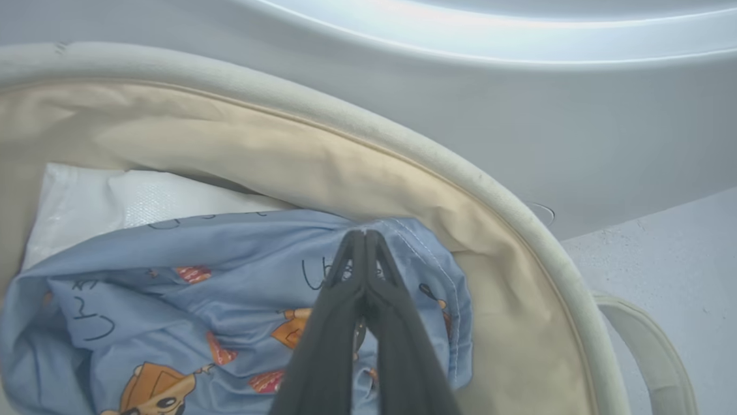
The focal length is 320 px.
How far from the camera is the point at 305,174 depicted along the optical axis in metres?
0.161

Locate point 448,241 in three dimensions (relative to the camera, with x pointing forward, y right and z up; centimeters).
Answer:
(17.1, 4.2, -1.8)

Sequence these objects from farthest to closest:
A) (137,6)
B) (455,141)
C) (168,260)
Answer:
(455,141)
(168,260)
(137,6)

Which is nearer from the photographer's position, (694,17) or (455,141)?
(694,17)

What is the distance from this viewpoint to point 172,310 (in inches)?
5.57

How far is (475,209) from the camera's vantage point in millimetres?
157

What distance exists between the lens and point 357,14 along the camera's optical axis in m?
0.113

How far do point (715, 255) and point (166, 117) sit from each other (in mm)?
855

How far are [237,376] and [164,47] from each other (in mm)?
146

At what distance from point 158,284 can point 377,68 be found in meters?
0.135

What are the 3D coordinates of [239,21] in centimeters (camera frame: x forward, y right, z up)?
(11.0, -4.6, 6.5)

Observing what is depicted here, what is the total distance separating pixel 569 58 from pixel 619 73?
2.3cm

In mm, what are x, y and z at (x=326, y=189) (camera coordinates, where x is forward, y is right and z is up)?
(167, -22, 9)

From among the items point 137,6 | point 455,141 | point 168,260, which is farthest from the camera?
point 455,141

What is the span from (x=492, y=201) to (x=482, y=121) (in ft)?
0.132

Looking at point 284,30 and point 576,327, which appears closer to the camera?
point 284,30

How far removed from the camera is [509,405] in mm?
159

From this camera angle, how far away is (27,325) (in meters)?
0.118

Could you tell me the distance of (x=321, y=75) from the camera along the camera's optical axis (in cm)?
13.2

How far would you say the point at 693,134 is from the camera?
0.159 m

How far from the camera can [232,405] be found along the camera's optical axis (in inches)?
5.91

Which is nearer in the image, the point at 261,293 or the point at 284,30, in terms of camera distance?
the point at 284,30

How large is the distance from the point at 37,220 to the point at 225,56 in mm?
124
